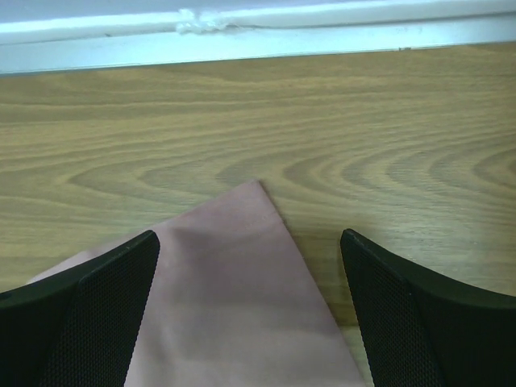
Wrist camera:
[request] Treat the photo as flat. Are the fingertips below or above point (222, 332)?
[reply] above
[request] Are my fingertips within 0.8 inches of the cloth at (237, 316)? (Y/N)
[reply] N
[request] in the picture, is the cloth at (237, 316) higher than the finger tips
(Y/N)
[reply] N
